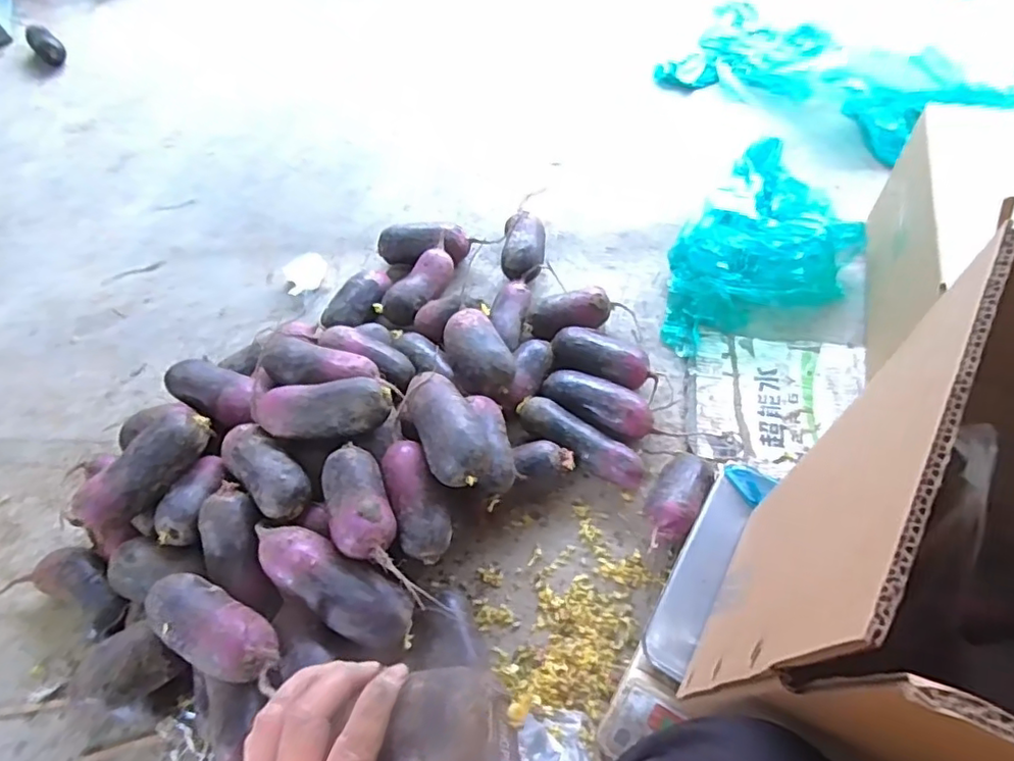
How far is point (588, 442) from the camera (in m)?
0.72
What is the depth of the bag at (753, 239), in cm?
87.1
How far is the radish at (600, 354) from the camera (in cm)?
79.4
